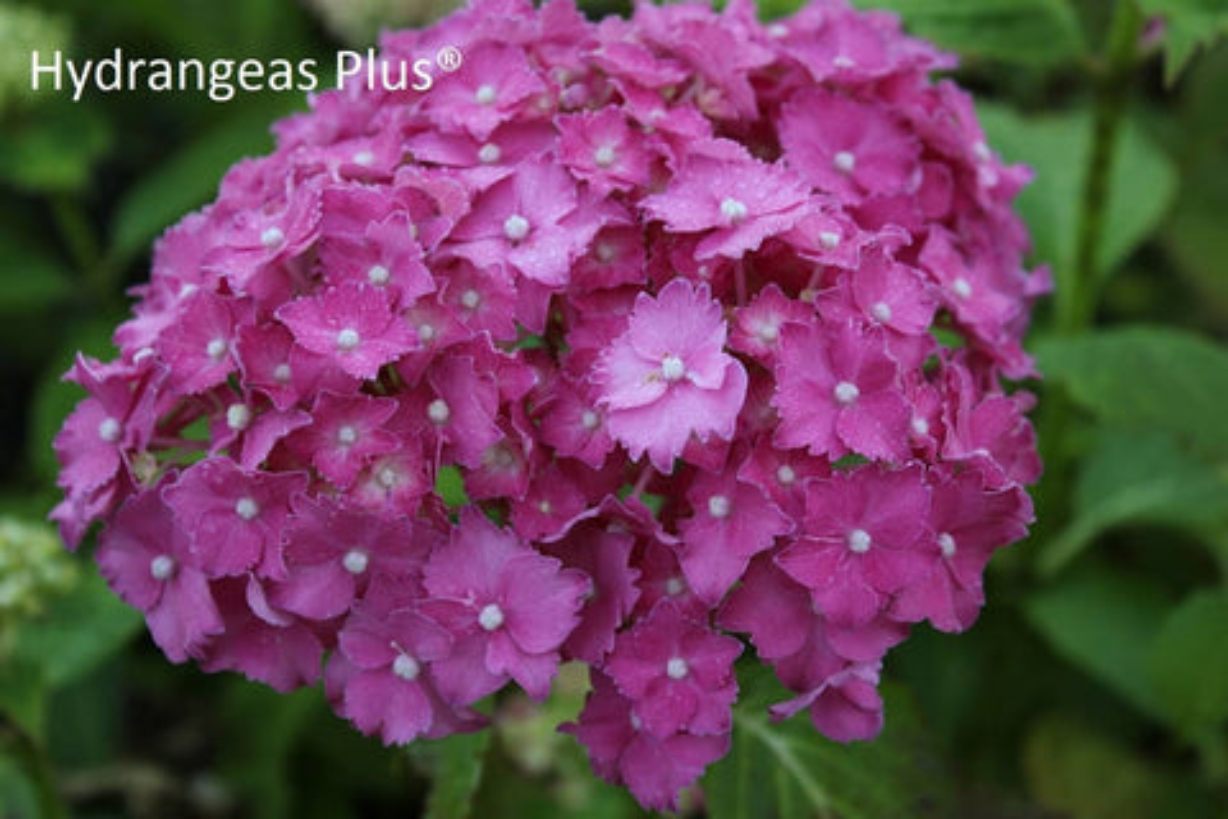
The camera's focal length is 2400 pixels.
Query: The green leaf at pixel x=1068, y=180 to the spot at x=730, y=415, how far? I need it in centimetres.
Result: 28.5
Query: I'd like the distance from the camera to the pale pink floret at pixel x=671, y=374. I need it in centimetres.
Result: 45.3
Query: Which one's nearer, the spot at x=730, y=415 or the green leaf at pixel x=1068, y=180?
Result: spot at x=730, y=415
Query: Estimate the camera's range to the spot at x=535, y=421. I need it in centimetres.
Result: 46.7
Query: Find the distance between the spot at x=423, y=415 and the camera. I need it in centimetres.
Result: 46.2
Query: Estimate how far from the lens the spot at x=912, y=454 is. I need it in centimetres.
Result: 46.1
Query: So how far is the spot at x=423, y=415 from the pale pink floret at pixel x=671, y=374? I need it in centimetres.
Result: 4.9
